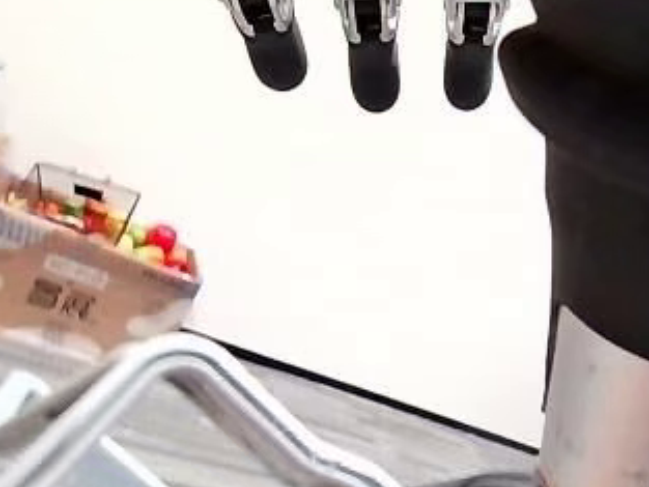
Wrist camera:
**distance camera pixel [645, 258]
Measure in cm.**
7.7

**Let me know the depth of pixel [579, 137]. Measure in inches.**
2.7

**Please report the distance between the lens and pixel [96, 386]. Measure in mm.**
191

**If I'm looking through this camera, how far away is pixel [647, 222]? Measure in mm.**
74

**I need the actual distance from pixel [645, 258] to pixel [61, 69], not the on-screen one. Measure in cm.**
183.3

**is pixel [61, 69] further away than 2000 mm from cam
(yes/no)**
No.

